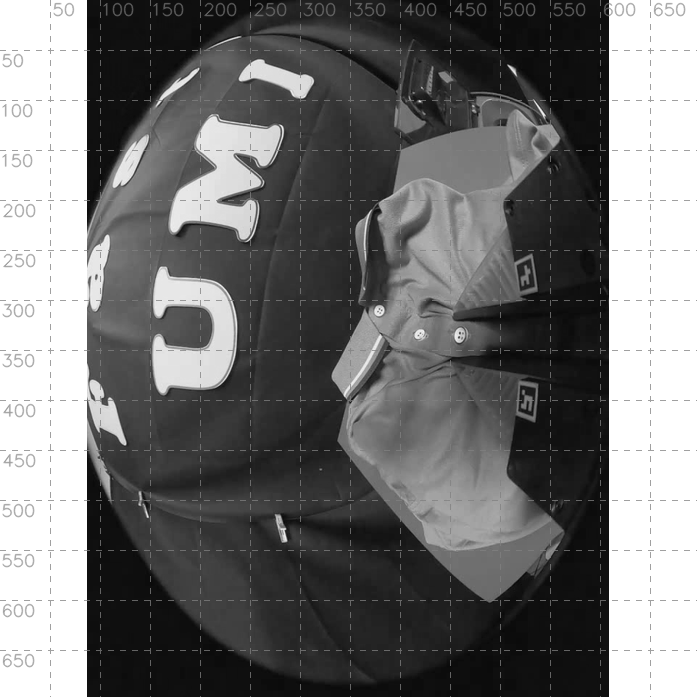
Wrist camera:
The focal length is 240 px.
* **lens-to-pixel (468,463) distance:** 4.6 inches
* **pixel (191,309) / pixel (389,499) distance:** 24.6 inches
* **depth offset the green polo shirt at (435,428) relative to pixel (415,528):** -1.5 inches
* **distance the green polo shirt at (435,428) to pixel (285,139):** 30.8 inches
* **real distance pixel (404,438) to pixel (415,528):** 4.8 inches
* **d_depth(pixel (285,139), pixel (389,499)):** 9.4 inches
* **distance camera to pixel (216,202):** 16.9 inches
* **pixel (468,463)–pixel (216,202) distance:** 28.4 inches
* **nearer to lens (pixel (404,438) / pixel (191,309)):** Pixel (404,438)
